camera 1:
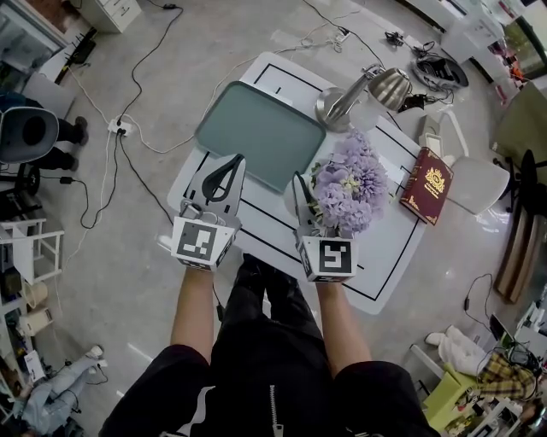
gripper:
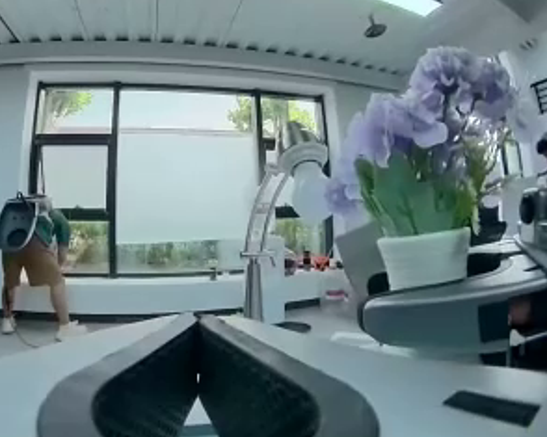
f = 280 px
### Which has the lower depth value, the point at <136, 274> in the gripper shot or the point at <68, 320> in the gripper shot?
the point at <68, 320> in the gripper shot

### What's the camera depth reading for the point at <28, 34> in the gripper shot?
5.5 ft

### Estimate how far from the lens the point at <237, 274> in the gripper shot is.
10.1 ft

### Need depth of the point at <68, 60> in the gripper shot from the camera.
6.6 ft

